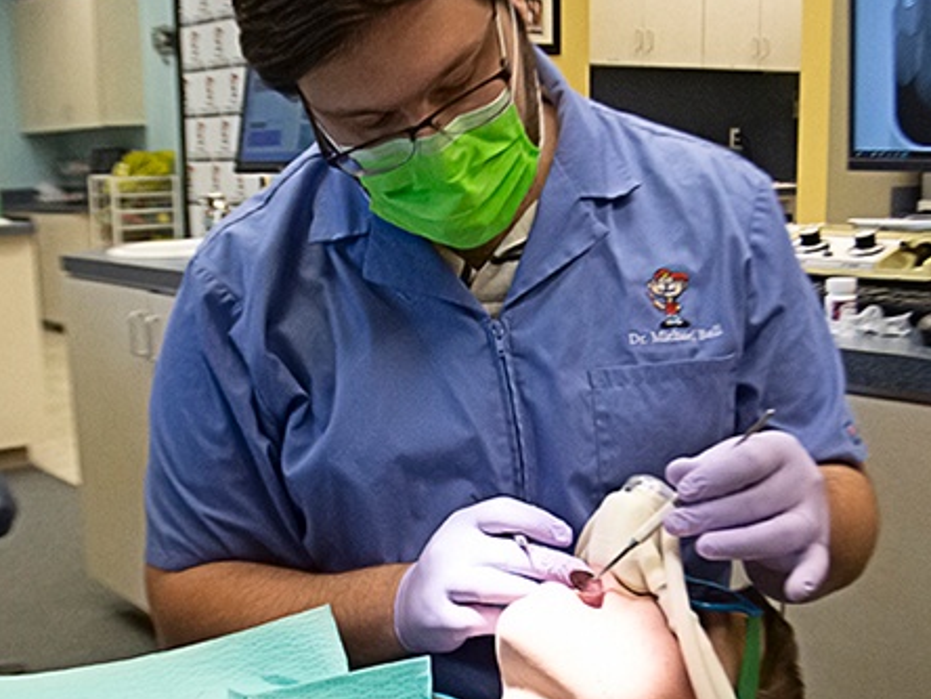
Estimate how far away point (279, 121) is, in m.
2.650
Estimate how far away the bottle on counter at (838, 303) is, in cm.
185.4
